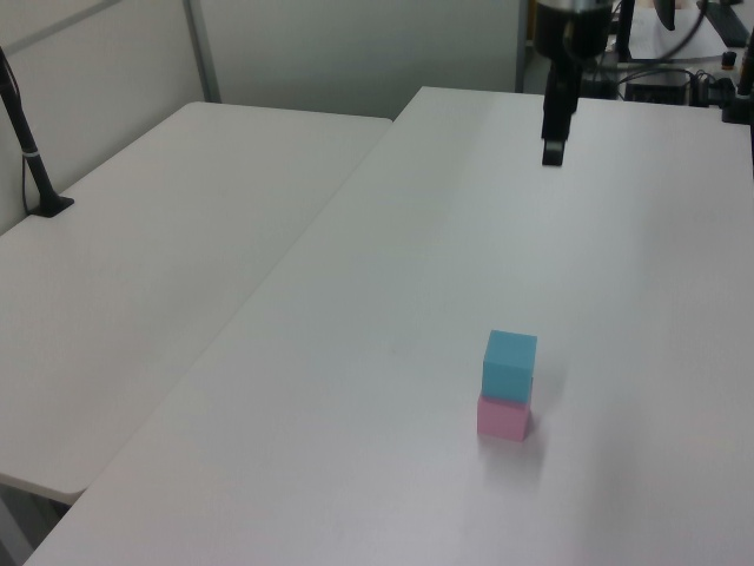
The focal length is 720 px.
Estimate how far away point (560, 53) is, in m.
0.721
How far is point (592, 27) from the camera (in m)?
0.701
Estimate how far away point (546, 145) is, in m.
0.776
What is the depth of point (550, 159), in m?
0.779
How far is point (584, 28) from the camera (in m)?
0.700
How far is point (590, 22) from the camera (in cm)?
69.7
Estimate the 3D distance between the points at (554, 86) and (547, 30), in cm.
5.7
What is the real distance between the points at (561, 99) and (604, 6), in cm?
10.1
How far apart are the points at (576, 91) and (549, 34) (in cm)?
6.9
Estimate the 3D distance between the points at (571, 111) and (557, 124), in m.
0.107
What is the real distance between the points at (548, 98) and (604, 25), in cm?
8.8
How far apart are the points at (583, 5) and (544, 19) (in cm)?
4.5
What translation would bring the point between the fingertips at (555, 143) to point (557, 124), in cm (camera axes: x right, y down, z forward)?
1.1, -2.9, 3.1
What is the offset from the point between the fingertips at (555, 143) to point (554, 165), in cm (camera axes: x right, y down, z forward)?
-1.0, 3.2, -3.6
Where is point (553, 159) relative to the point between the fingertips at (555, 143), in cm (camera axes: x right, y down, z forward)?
-1.4, 2.7, -4.6
